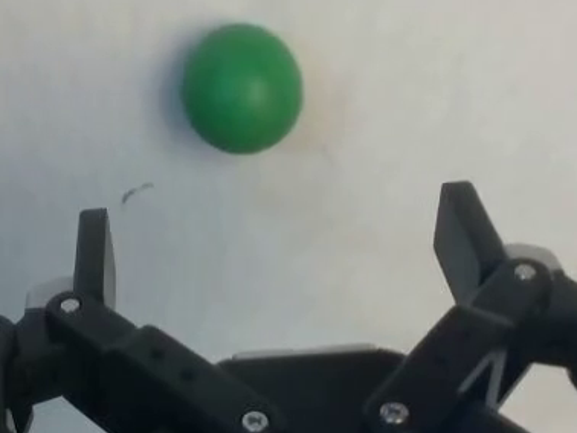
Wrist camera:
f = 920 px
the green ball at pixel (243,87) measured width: 4.3 centimeters.
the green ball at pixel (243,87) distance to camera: 31.6 centimeters.
